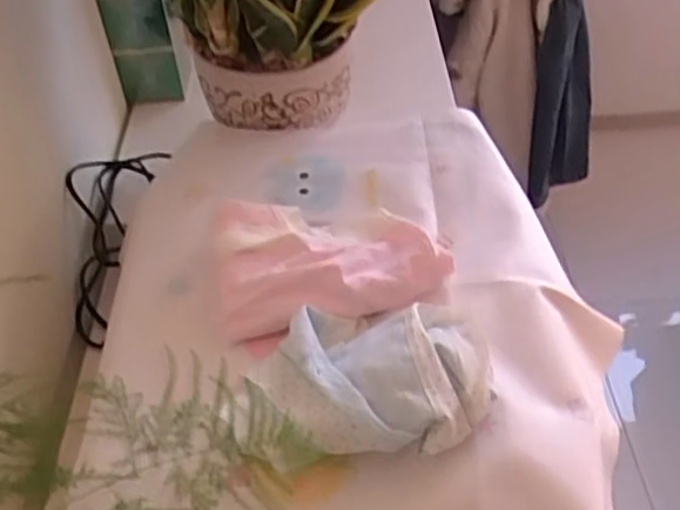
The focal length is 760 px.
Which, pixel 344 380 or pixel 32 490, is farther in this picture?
pixel 344 380

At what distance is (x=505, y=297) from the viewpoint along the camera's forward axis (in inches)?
20.33

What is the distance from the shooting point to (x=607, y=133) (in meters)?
2.081

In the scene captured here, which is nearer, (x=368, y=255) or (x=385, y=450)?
(x=385, y=450)

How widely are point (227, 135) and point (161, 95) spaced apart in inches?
10.08

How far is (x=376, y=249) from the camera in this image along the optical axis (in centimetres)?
54.2

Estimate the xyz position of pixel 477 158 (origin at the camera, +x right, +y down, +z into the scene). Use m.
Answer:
(0.117, -0.082, 0.653)

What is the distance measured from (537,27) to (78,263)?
3.365 ft

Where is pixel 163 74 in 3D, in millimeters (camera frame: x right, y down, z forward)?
(-209, -214, 900)

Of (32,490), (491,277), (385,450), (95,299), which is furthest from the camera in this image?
(95,299)

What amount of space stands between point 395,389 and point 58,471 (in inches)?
7.57

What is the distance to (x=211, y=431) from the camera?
34.4 centimetres

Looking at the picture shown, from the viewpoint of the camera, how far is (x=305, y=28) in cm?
63.6

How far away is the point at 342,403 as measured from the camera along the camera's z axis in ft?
1.410

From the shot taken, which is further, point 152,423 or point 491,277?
point 491,277

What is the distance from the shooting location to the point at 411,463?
42.2cm

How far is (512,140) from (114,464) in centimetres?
141.8

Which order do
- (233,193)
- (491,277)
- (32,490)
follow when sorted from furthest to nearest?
(233,193), (491,277), (32,490)

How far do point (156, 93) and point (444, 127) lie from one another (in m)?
0.396

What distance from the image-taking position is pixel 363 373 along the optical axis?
43.6 cm

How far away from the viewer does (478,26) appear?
143.7cm

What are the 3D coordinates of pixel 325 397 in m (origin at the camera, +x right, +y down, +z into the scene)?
(-0.008, 0.083, 0.438)

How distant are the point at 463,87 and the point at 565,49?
19.7 cm
